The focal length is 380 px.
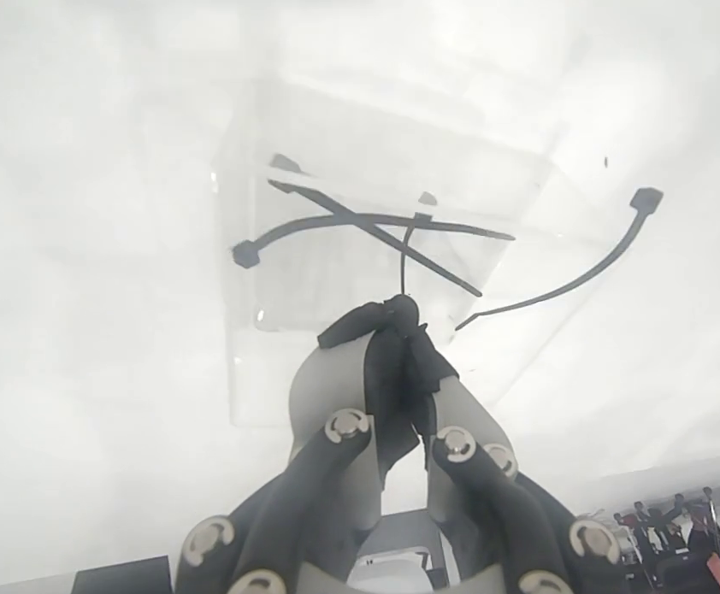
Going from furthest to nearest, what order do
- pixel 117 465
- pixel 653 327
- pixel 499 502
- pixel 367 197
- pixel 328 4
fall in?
pixel 117 465 → pixel 653 327 → pixel 367 197 → pixel 328 4 → pixel 499 502

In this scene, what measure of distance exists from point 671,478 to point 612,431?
10.796 feet

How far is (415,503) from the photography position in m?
0.334

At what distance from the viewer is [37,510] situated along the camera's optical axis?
0.269 meters

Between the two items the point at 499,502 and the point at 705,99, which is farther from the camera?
the point at 705,99

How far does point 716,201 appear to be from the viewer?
0.429 ft

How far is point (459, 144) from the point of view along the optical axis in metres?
0.116

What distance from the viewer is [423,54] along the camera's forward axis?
4.01 inches

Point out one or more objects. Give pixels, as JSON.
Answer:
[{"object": "zip tie", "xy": [408, 255]}, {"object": "loose tie", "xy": [570, 283]}, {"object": "clear tray", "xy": [358, 152]}]

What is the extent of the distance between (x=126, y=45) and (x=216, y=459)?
21.4 cm

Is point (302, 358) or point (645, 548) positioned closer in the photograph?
point (302, 358)

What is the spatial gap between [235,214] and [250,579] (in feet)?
0.332

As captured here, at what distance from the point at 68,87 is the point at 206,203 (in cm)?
3.6

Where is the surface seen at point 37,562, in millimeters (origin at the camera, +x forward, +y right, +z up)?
(339, -275, -233)

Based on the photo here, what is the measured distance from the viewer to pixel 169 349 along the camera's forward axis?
169 mm

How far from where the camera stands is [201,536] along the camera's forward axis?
72 millimetres

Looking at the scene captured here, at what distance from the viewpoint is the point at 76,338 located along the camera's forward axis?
0.162 meters

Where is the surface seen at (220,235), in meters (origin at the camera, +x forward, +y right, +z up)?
(0.134, -0.044, 0.018)
